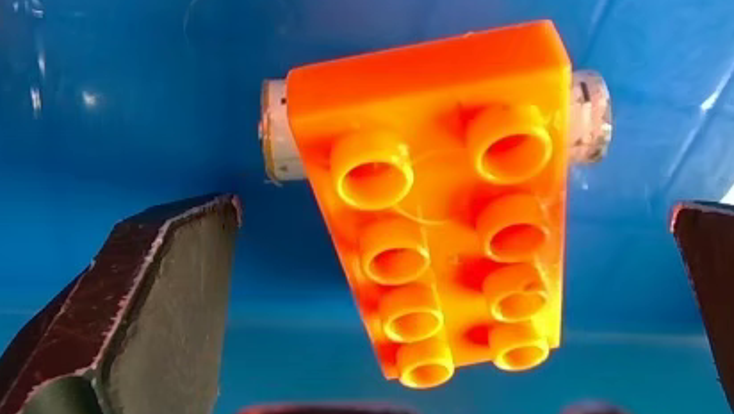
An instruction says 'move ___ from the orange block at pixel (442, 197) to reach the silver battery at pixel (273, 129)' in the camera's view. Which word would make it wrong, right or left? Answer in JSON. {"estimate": "right"}
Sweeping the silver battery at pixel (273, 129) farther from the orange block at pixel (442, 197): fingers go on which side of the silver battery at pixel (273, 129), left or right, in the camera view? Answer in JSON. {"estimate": "right"}
